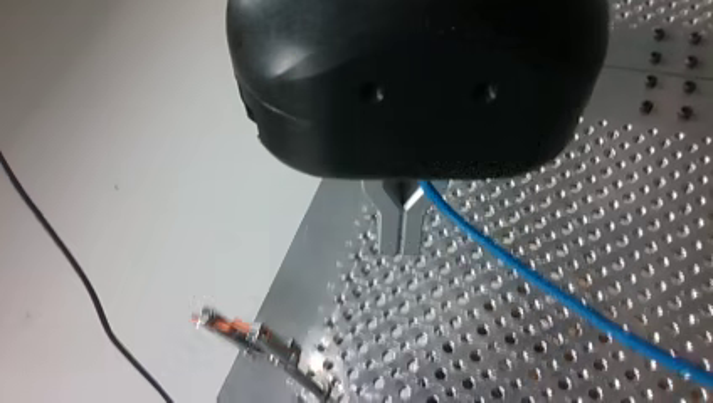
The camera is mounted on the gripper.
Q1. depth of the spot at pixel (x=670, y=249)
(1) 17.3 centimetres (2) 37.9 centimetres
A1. 2

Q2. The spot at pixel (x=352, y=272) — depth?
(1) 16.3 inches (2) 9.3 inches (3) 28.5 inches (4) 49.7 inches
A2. 1

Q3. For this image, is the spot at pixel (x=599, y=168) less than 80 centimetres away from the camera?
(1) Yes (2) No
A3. 1

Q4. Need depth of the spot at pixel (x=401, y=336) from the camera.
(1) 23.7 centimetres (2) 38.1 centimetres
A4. 2

